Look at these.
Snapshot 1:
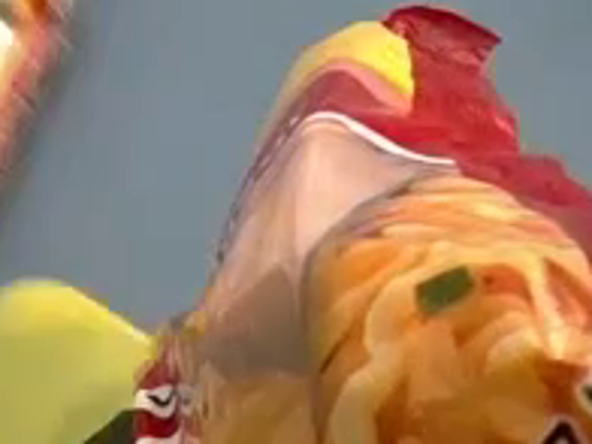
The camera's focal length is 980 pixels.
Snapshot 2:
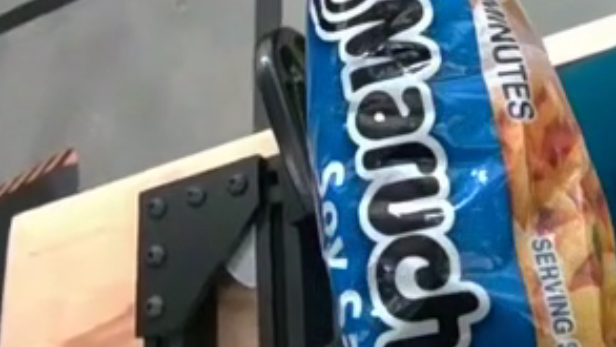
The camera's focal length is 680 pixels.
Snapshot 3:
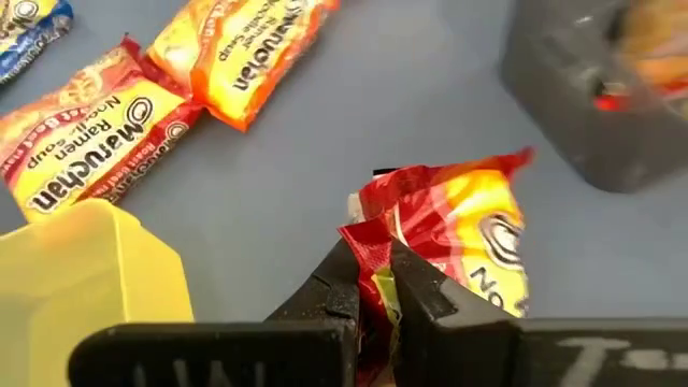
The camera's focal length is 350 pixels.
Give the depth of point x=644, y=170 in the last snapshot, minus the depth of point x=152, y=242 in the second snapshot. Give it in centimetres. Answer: -11.0
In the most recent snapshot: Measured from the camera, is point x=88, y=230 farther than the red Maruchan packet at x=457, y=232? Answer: yep
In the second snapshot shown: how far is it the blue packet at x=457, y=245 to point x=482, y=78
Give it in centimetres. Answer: 1.8
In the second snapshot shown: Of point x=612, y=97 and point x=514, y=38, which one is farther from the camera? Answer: point x=612, y=97
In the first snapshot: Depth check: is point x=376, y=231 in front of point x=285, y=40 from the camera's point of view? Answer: yep
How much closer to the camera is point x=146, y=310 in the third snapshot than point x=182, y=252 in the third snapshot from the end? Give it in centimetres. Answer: 13.3
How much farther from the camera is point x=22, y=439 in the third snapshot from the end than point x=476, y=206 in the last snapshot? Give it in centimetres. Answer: 10.2
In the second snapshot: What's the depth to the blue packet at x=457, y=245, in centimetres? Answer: 6.7
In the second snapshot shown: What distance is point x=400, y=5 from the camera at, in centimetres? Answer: 7.7
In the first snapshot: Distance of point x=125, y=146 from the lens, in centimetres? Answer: 31.2
